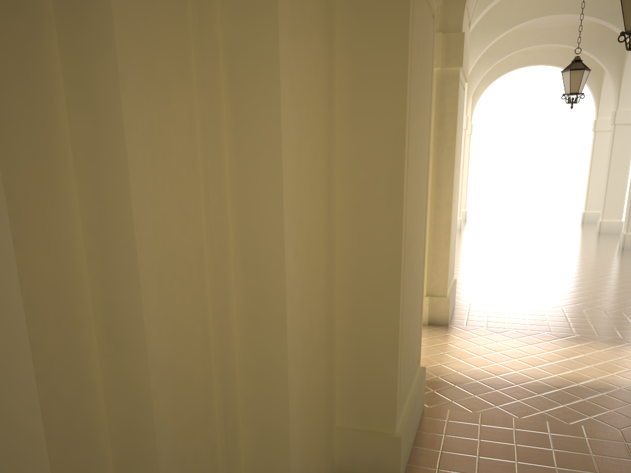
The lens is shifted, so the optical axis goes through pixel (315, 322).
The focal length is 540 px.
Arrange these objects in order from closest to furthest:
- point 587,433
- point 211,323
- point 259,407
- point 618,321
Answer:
point 211,323
point 259,407
point 587,433
point 618,321

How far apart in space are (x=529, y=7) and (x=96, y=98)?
1591cm

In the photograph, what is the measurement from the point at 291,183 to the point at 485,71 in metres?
18.6

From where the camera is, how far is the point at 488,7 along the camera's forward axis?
37.6ft

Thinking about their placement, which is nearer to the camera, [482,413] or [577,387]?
[482,413]

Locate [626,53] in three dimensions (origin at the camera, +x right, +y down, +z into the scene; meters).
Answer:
(9.78, -8.46, 16.94)

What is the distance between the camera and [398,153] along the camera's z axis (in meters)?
3.44

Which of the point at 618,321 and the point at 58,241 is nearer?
the point at 58,241

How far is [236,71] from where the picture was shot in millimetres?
2616

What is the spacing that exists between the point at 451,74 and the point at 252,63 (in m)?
5.56

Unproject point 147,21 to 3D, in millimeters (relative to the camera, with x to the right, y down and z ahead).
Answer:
(-660, -1183, 2122)

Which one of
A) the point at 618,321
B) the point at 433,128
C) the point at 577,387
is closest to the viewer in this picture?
the point at 577,387

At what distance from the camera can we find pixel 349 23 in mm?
3327

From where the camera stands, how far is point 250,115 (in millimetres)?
2654

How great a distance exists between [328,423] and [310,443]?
394 millimetres

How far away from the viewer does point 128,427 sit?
7.97 feet

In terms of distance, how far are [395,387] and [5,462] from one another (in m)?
2.49

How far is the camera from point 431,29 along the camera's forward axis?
4.16 meters

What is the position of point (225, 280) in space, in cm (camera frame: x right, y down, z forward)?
(-47, -22, 284)

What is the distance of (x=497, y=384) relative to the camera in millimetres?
5920

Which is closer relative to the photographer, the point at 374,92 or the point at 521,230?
the point at 374,92

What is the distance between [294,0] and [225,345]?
69.6 inches

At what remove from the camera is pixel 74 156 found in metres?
2.14
